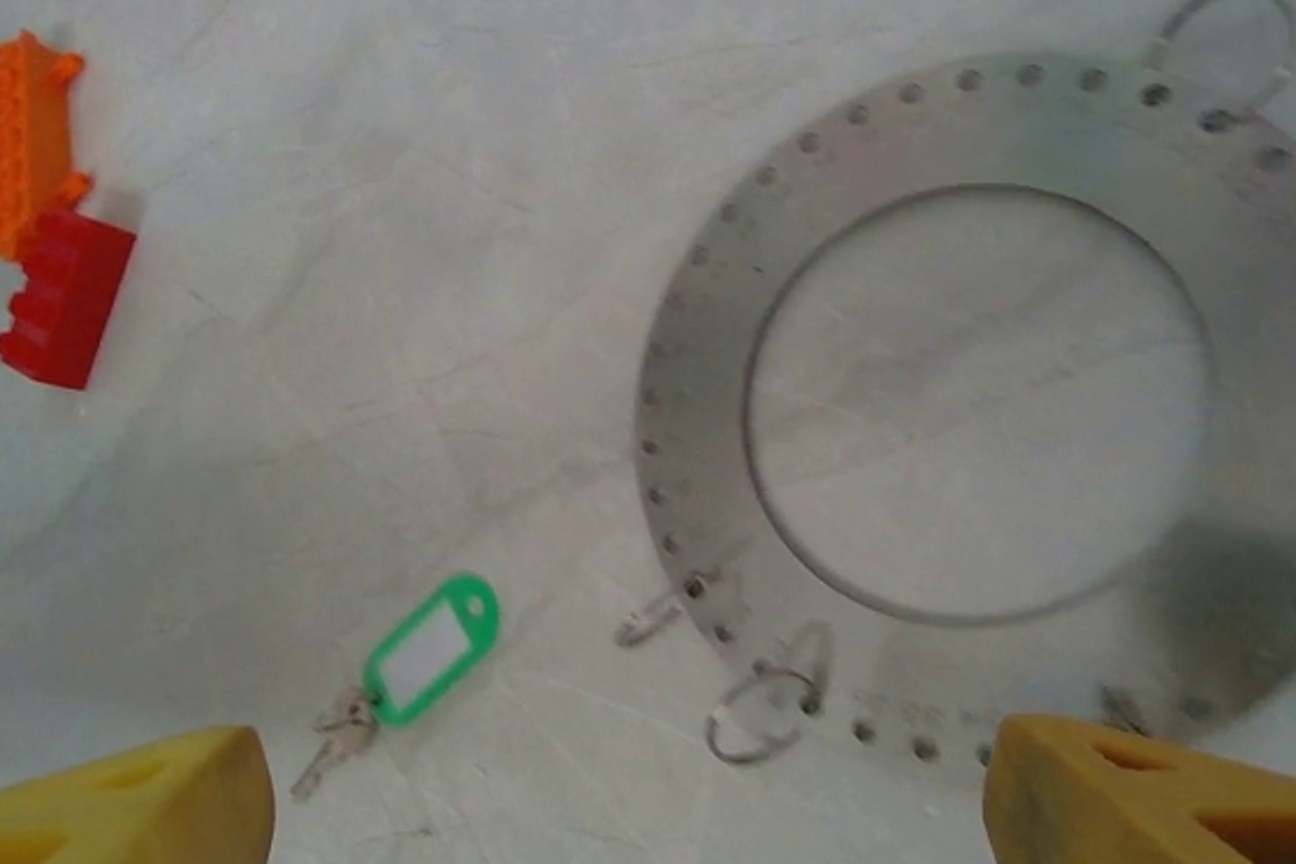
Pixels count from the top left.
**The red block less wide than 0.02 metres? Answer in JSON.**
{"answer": false}

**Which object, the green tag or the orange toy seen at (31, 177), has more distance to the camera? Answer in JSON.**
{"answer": "orange toy"}

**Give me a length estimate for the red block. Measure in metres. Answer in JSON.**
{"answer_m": 0.062}

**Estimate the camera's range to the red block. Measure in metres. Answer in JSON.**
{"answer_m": 0.331}

